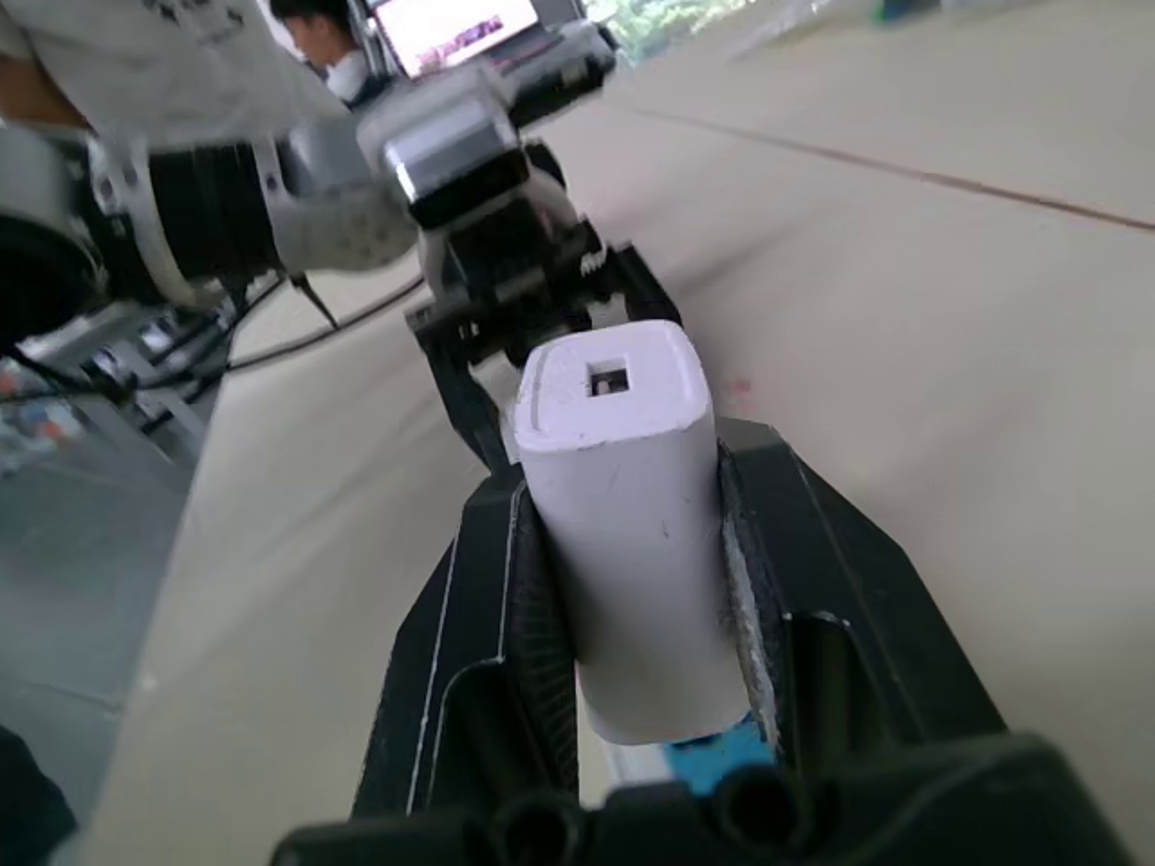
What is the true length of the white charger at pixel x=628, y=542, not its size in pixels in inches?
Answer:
2.1in
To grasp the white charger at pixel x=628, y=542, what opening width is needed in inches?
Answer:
0.7in
